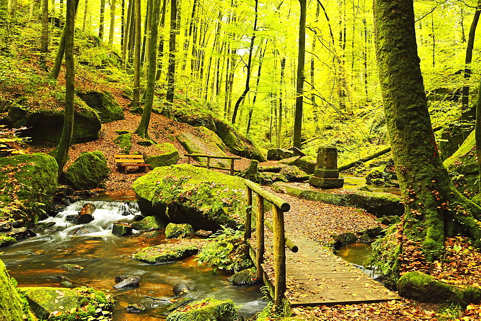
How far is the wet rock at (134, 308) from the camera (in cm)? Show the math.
Edges: (125, 308), (145, 307)
Actual size ≈ 32.2 cm
Apparent size = √((145 − 125)² + (308 − 307)²) = 20 px
Focal length ≈ 300 px
Depth = focal length × actual size / apparent size = 300 × 32.2 / 20 = 483.0 cm
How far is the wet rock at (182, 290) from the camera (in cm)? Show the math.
Edges: (173, 292), (187, 284)
Actual size ≈ 30.7 cm
Apparent size = √((187 − 173)² + (292 − 284)²) = 16 px
Depth = focal length × actual size / apparent size = 300 × 30.7 / 16 = 575.6 cm
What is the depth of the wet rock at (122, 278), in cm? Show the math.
Edges: (114, 281), (128, 275)
Actual size ≈ 30.1 cm
Apparent size = √((128 − 114)² + (281 − 275)²) = 15 px
Depth = focal length × actual size / apparent size = 300 × 30.1 / 15 = 602.0 cm
